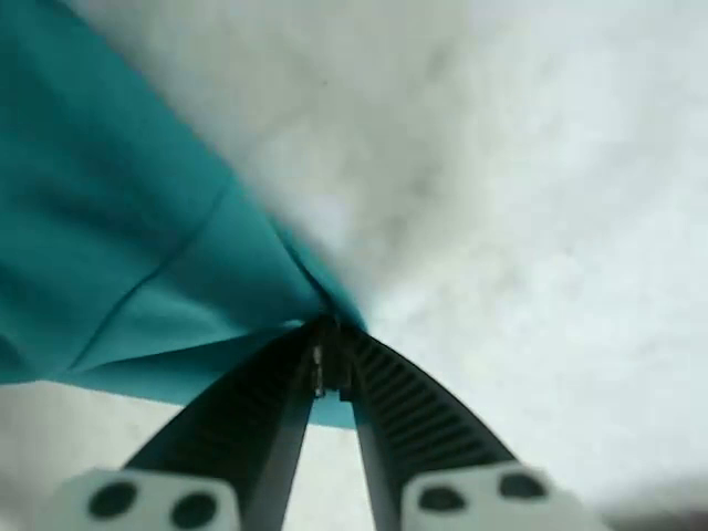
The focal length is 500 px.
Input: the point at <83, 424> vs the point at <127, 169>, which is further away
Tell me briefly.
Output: The point at <83, 424> is more distant.
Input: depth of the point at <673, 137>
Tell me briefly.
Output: 89 mm, roughly.
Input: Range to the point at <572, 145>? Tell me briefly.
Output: That's 92 mm.
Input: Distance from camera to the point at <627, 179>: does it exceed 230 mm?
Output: Nope.
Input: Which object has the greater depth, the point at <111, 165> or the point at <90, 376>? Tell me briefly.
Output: Probably the point at <90, 376>.
